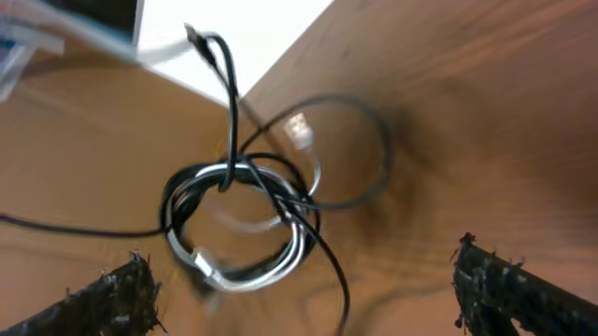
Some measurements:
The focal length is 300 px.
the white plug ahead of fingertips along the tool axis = 0.409 meters.
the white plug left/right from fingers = 0.004 meters to the right.
